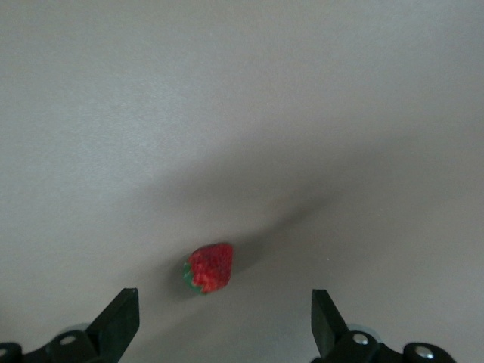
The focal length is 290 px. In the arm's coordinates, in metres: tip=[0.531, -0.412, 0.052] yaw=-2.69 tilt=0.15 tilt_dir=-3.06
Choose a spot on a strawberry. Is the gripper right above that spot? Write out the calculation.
Strawberry: at (207, 268)
Where the gripper would land: (222, 271)
Offset right in the picture ≈ -0.010 m
Offset up in the picture ≈ 0.003 m
Picture right, in the arm's axes = (cos(yaw), sin(yaw)) = (cos(-2.69), sin(-2.69)) = (-0.900, -0.436)
Picture up, in the arm's axes = (-sin(yaw), cos(yaw)) = (0.436, -0.900)
Move = offset right × picture right + offset up × picture up = -0.010 × (-0.900, -0.436) + 0.003 × (0.436, -0.900) = (0.010, 0.002) m
Goal = tip + move = (0.531, -0.412) + (0.010, 0.002) = (0.541, -0.410) m
Length of the move = √(0.010² + 0.002²) = 0.010 m
Lined up (within 0.02 m)? 0.010 < 0.02, so yes
